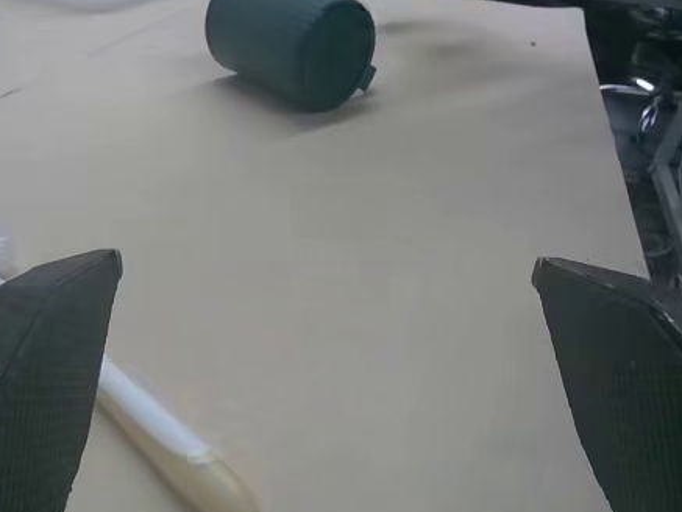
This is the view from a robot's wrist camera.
viewer distance to the mug at pixel (x=287, y=35): 0.37 m.
the toothbrush at pixel (x=139, y=423) ↔ pixel (x=670, y=483) distance: 0.15 m.
distance from camera to the toothbrush at pixel (x=139, y=423): 0.18 m.
pixel (x=326, y=61) vs pixel (x=58, y=284) nearer camera: Pixel (x=58, y=284).
closer one (pixel (x=670, y=483), pixel (x=579, y=308)): Pixel (x=670, y=483).
